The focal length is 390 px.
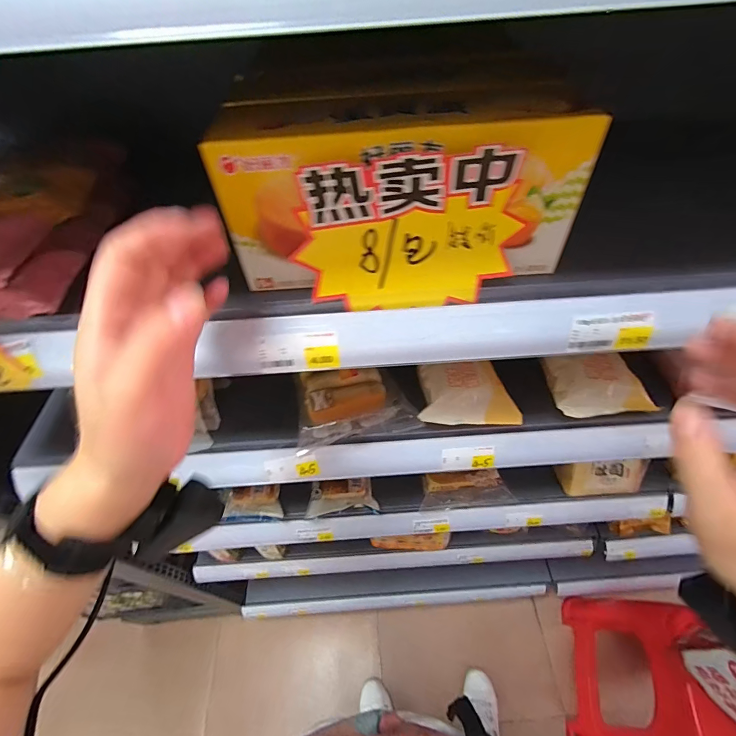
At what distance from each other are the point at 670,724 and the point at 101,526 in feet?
3.590

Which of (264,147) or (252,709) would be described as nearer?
(264,147)

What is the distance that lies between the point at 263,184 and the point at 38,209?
204mm

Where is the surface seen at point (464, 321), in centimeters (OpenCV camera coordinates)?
(7.2, -3.5, 28.8)

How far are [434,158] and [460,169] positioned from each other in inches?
0.73

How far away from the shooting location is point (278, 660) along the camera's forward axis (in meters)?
1.194

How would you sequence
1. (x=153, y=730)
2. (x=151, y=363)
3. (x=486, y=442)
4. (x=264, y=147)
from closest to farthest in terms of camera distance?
(x=151, y=363), (x=264, y=147), (x=486, y=442), (x=153, y=730)

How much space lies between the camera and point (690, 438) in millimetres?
200

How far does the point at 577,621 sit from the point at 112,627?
134.3 cm

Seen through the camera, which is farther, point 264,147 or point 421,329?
point 421,329

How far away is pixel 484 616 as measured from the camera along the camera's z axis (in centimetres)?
119.8

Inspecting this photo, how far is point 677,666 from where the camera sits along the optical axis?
2.491ft

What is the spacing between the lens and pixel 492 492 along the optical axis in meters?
0.612

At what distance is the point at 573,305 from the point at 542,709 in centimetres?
133.5

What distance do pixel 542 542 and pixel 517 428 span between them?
0.590 meters

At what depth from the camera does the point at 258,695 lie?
1.151 m

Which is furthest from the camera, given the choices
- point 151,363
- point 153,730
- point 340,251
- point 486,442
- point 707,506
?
point 153,730

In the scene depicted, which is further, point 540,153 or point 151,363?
point 540,153

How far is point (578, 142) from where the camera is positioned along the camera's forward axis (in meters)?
0.225

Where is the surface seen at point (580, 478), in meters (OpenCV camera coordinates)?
(0.334, 0.174, 0.608)

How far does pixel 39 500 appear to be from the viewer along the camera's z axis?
0.202 m

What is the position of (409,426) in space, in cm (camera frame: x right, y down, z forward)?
(4.5, 6.3, 41.7)

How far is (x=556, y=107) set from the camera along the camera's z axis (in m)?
0.227
